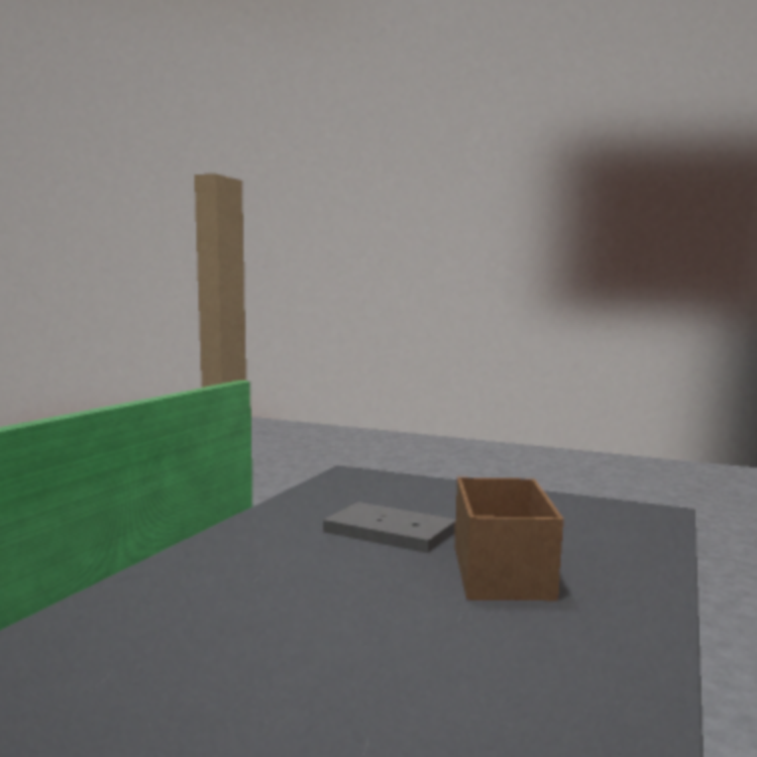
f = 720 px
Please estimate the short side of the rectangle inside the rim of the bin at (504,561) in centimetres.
7.8

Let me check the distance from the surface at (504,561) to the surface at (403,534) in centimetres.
16.3

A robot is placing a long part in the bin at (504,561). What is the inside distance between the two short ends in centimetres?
13.3

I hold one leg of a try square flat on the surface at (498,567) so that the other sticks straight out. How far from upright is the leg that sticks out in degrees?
90

